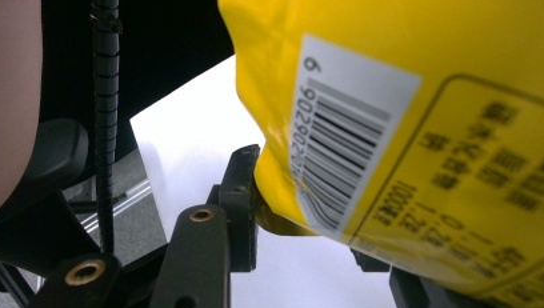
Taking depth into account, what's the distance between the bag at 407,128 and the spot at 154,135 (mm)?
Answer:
355
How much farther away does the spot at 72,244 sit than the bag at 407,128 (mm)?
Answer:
274
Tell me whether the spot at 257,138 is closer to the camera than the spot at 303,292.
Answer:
Nope.
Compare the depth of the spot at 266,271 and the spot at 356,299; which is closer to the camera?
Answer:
spot at 356,299
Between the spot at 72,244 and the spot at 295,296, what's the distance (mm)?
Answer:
260
